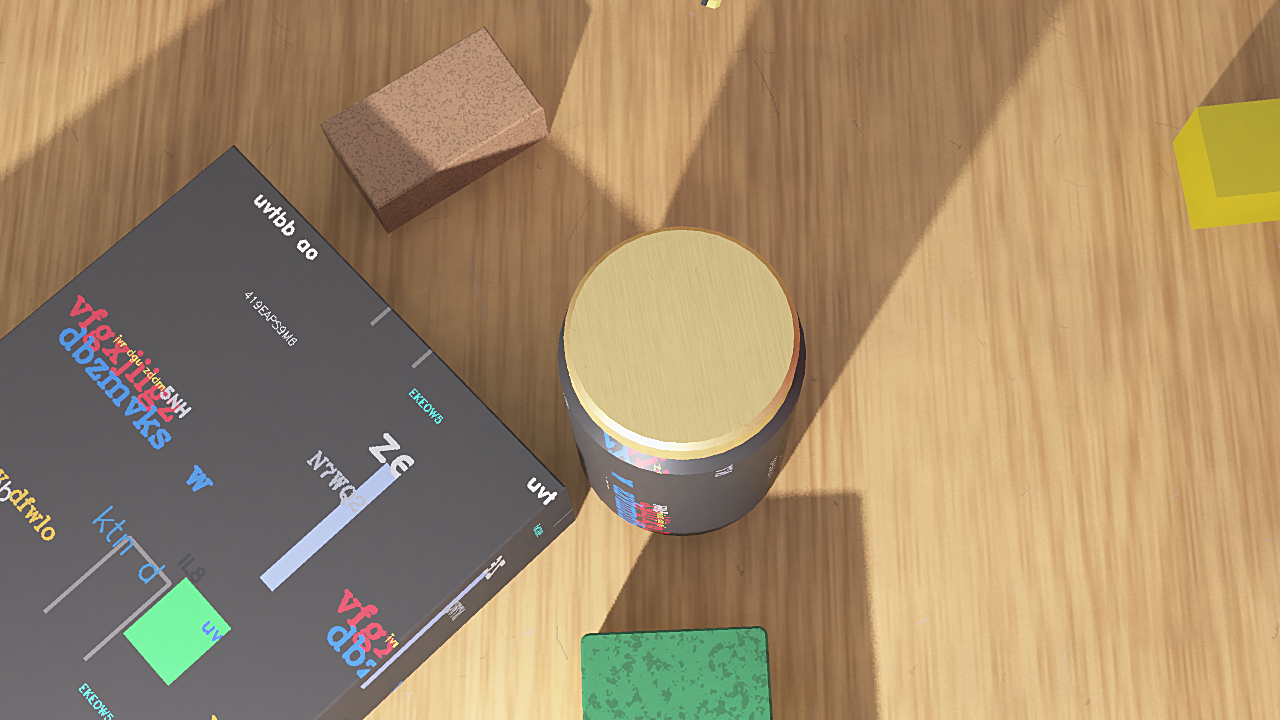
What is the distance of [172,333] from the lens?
1.939 feet

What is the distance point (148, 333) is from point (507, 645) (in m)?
0.173

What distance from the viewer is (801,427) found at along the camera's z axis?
634 millimetres

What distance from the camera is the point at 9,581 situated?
566 millimetres

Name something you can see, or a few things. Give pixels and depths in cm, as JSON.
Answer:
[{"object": "jar", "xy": [681, 378], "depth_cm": 51.0}]

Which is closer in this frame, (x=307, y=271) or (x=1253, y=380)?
(x=307, y=271)

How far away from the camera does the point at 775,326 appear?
51.4 cm

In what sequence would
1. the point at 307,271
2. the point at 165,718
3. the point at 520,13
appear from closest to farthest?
1. the point at 165,718
2. the point at 307,271
3. the point at 520,13

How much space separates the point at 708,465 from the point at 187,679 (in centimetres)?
19.2

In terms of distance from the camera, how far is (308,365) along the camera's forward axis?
23.08 inches

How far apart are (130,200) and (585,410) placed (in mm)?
251

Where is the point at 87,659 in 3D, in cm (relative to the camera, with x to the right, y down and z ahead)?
(-18.6, 10.1, 55.7)

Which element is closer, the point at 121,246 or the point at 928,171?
the point at 121,246

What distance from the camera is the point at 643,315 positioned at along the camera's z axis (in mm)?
516

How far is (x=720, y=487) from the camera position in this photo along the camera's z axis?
54.8 centimetres

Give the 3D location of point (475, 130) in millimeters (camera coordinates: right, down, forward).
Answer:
(-64, -90, 644)

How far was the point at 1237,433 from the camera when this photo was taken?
0.630 meters

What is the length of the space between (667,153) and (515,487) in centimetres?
17.0
